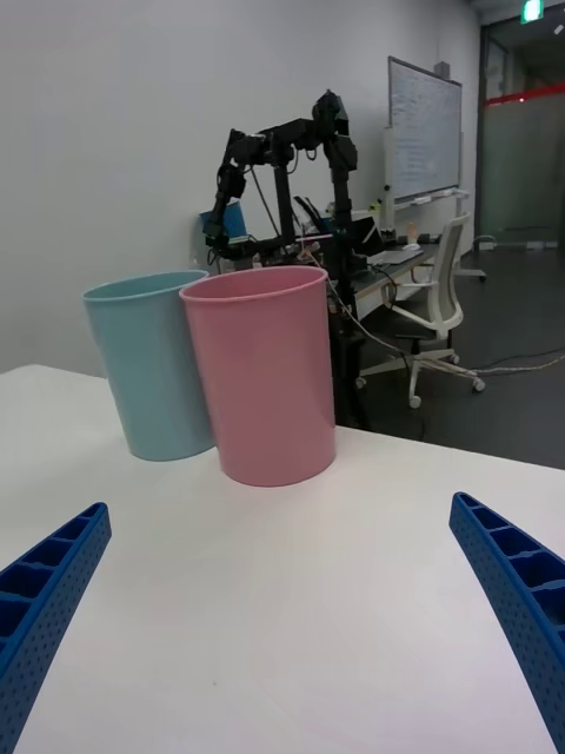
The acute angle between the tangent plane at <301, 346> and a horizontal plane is 87 deg.
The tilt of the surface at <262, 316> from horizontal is 85 deg.
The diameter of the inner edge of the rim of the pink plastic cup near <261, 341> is 16 centimetres.
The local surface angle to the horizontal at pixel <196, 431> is 88 deg.
